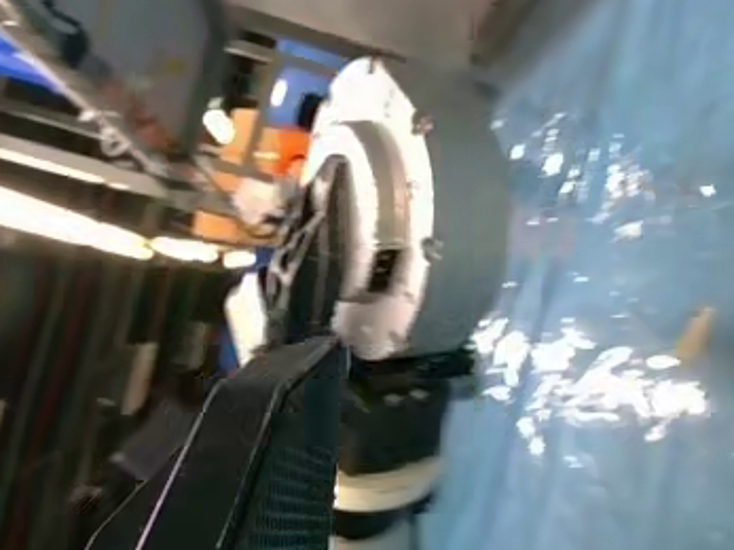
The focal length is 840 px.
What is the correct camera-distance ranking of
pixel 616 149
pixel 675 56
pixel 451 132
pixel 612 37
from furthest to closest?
pixel 612 37 → pixel 616 149 → pixel 675 56 → pixel 451 132

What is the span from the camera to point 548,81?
691mm

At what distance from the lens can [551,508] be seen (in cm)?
43.2

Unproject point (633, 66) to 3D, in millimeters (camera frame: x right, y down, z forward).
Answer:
(160, -125, 489)

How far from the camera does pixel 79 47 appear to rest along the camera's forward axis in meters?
0.659

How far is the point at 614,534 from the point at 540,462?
0.121m

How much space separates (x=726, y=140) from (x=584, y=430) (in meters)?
0.161

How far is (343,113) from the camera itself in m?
0.247

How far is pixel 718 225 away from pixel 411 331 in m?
0.171

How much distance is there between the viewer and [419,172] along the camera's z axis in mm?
214

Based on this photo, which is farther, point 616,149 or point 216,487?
point 616,149

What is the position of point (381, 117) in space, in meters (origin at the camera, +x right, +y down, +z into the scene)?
(0.004, -0.042, 0.227)

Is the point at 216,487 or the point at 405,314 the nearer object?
the point at 216,487

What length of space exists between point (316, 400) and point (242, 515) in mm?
23

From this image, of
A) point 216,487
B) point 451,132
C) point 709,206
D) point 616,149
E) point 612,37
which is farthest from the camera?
point 612,37

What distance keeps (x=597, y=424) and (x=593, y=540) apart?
0.058m

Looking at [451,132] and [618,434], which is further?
[618,434]

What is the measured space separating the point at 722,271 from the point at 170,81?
0.776 meters

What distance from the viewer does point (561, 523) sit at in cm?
41.3

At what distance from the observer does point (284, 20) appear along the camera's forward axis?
116.4 cm

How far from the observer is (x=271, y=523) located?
0.073 meters

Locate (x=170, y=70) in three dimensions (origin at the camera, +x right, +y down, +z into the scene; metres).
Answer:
(-0.217, -0.227, 0.959)

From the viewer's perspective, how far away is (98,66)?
724mm
